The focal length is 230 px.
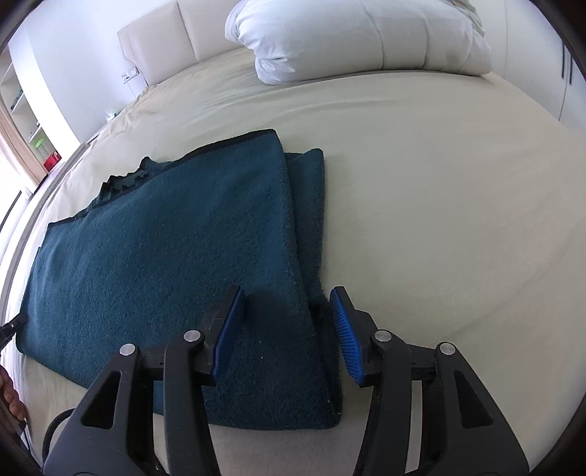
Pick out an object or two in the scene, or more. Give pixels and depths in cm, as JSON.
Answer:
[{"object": "sheet", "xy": [458, 220], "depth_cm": 14.0}]

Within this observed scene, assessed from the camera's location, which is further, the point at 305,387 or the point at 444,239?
the point at 444,239

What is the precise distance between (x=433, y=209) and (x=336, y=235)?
82 millimetres

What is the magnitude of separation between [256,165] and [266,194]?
0.042 m

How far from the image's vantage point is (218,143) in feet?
0.760

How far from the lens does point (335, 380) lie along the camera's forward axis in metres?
0.097

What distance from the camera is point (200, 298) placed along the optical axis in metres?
0.135

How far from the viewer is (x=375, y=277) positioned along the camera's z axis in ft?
0.438

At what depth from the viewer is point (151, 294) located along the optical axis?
144mm

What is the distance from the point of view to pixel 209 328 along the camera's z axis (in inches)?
3.08

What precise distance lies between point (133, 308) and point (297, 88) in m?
0.379

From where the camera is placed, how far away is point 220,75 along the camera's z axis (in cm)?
56.2

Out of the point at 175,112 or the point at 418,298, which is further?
the point at 175,112

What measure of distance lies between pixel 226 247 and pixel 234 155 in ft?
0.355

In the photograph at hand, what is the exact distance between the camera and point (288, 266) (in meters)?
0.130

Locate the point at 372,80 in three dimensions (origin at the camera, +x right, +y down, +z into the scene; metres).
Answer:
(0.150, -0.273, 0.313)

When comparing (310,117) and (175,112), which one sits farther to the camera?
(175,112)

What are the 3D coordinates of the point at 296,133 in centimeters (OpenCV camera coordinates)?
(0.9, -11.5, 24.1)
